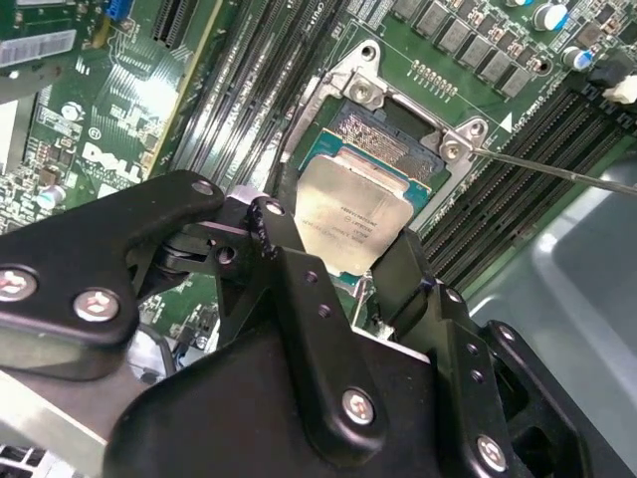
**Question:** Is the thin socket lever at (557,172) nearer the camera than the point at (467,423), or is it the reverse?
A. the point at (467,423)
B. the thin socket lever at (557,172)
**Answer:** A.

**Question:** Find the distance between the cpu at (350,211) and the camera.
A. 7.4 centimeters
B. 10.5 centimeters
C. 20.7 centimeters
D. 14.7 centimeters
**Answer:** D.

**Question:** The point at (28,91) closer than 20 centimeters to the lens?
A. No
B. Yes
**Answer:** B.

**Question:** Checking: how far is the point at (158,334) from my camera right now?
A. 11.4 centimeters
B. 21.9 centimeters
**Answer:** B.

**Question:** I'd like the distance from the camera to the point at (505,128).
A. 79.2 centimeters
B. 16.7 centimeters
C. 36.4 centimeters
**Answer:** B.

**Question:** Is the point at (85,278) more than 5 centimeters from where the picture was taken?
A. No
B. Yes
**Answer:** B.

